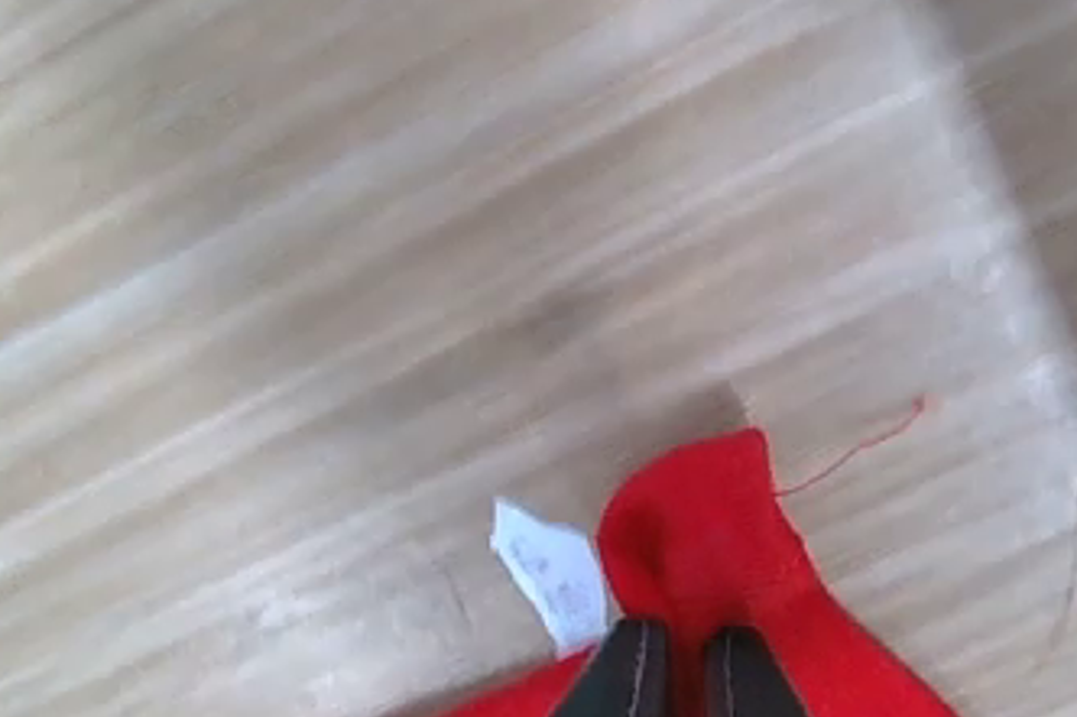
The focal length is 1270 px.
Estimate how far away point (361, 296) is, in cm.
13.7
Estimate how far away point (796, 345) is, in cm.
13.9
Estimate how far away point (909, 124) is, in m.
0.130
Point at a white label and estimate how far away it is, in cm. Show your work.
Pixel: (546, 569)
Edges: (519, 588), (590, 543)
Span in the image = √((590 − 519)² + (588 − 543)²) = 84 px
Real span ≈ 1.0 cm
Distance = focal length × real span ÷ span in the image = 1270 × 1.0 ÷ 84 = 15.1 cm
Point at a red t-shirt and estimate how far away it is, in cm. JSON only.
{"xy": [712, 533], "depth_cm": 14.3}
